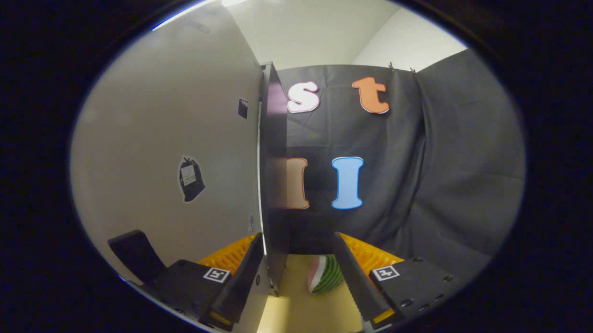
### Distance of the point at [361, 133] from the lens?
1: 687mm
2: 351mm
1

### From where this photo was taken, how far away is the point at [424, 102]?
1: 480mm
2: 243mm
1

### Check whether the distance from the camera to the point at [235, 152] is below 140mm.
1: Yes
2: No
2

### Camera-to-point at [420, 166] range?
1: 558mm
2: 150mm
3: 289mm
1

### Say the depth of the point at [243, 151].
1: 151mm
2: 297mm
2

